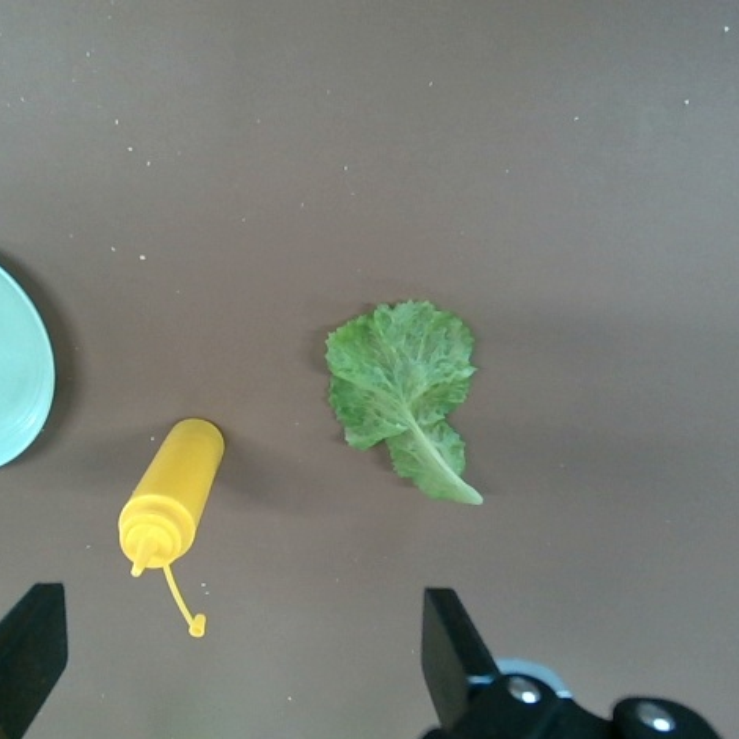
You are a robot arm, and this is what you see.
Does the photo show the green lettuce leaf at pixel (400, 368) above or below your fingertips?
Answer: above
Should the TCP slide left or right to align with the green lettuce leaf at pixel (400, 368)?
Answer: right
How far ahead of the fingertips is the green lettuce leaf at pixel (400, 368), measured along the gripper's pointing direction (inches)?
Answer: 11.7
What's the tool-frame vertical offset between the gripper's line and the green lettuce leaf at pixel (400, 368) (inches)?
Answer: up: 1.3
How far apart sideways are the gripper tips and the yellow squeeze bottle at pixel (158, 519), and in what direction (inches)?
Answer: left: 2.6
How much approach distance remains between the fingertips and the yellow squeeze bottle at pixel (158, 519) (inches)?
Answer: 7.6
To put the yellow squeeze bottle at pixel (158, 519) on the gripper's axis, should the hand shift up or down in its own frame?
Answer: down
